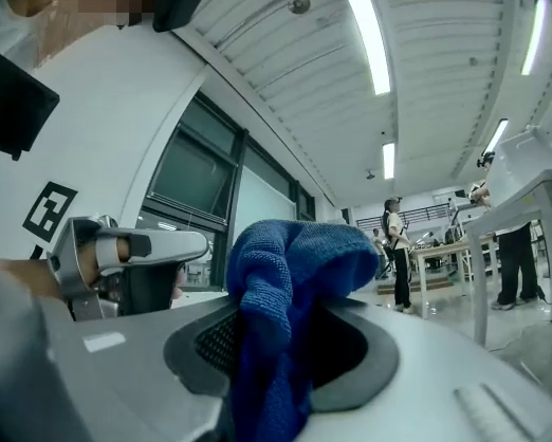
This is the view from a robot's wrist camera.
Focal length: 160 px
camera range to the spot at pixel (253, 167): 8.0 feet
range the spot at pixel (253, 167) to the spot at pixel (178, 219): 4.9 feet
farther of the spot at pixel (191, 151) and the spot at pixel (178, 219): The spot at pixel (191, 151)
depth of the spot at pixel (341, 177): 11.9 feet
the spot at pixel (216, 237) or the spot at pixel (291, 153) in front: The spot at pixel (216, 237)
the spot at pixel (360, 153) depth estimate: 9.2 feet
distance from the spot at pixel (341, 177) to the spot at pixel (216, 237): 10.6 feet
